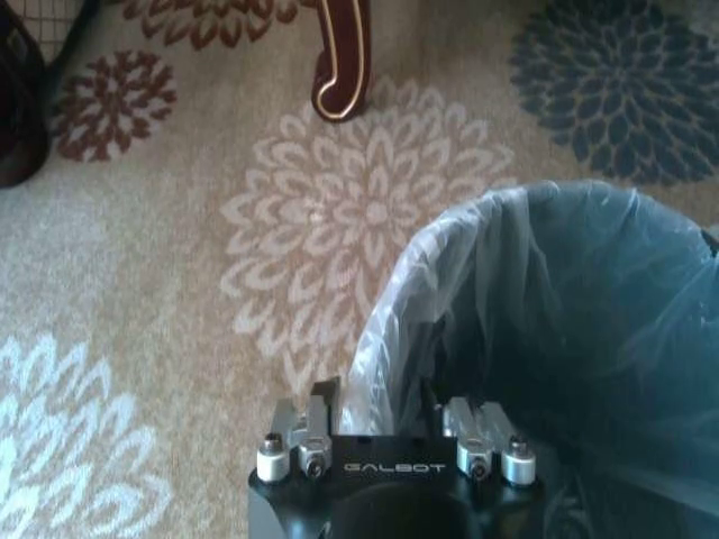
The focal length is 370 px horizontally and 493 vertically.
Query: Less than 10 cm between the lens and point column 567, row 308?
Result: No.
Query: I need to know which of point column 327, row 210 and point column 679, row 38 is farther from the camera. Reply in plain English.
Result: My answer is point column 679, row 38.
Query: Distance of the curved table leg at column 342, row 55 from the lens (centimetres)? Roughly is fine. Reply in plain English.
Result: It's roughly 60 cm from the lens.
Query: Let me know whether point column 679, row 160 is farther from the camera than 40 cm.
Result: Yes.
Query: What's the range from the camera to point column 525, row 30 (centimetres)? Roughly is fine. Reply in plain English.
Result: Around 77 cm.
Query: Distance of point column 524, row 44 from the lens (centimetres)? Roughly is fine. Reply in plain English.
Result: 75 cm, roughly.
